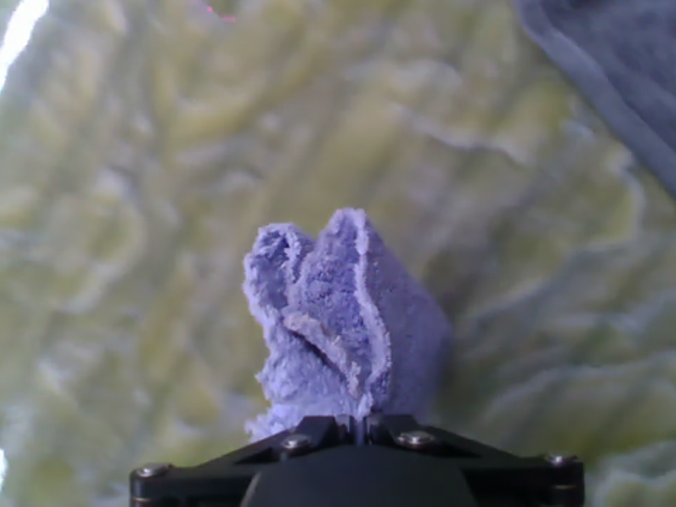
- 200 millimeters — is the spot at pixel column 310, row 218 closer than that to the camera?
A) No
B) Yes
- A)
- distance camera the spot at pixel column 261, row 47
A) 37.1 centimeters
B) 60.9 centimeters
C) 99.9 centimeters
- A)
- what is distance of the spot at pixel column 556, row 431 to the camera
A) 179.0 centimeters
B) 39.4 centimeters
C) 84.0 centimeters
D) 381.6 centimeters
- B)
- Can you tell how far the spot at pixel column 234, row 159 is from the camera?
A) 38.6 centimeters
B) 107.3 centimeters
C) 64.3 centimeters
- A)
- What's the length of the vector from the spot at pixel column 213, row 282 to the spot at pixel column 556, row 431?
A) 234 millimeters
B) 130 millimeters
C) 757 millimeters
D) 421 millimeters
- A)
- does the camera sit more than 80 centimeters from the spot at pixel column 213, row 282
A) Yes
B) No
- B)
